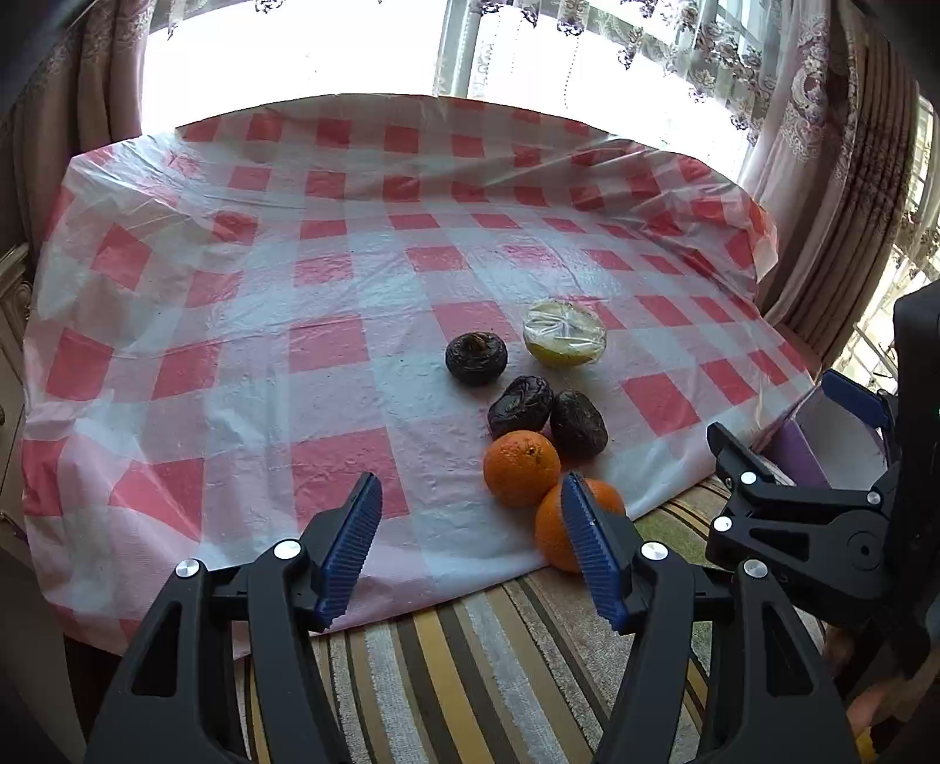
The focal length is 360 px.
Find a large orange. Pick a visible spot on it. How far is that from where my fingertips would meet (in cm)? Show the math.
Where the fingertips would meet: pixel (471, 484), depth ≈ 13.1 cm
Large orange: pixel (520, 462), depth ≈ 16.4 cm
Forward = object depth - fingertip depth = 16.4 - 13.1 = 3.3 cm
Right of the fingertips ≈ 2.3 cm
Down from the fingertips ≈ -0.1 cm
Total distance = sqrt(forward^2 + right^2 + down^2) = sqrt(3.3^2 + 2.3^2 + (-0.1)^2) = 4.0 cm
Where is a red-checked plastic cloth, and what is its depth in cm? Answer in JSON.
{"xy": [256, 287], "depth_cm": 28.1}
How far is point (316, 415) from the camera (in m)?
0.200
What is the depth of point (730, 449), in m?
0.138
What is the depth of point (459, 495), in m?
0.181
